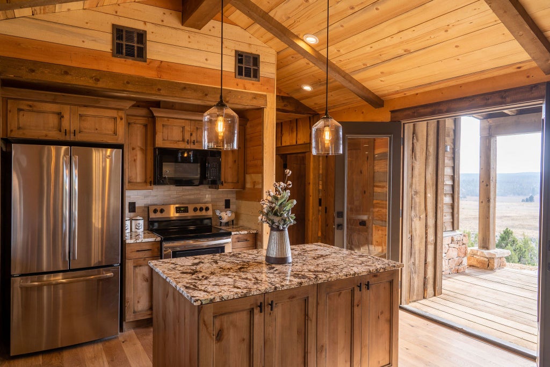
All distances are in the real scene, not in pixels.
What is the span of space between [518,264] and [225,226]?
5606 mm

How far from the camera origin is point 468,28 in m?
2.80

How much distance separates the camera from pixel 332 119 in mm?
2326

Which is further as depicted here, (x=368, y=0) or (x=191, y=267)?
(x=368, y=0)

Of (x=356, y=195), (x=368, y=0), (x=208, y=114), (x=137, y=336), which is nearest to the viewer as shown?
(x=208, y=114)

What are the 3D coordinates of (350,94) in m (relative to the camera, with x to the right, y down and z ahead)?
(0.96, -1.13, 4.53)

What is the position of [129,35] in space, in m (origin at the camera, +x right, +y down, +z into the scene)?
(-1.38, -1.40, 3.38)

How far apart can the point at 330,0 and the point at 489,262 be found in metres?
5.36

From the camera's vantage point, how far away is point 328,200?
4.75m

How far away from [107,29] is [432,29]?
2.86 m

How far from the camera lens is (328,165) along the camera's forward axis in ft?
16.4

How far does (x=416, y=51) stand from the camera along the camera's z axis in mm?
3270

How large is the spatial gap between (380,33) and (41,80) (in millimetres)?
2961

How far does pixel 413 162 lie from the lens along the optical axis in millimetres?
4469

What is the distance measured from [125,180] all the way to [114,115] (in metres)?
0.66

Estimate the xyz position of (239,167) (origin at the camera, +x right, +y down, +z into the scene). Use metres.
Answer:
(-0.45, -0.20, 4.59)

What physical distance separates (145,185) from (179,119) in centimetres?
84

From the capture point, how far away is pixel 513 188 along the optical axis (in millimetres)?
6957

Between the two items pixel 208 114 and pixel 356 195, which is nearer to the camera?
pixel 208 114

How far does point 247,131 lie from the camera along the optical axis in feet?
15.0

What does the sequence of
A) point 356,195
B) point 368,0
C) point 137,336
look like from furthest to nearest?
point 356,195 > point 137,336 > point 368,0

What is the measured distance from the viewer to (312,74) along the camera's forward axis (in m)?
4.35

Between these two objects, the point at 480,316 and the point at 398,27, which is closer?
the point at 398,27
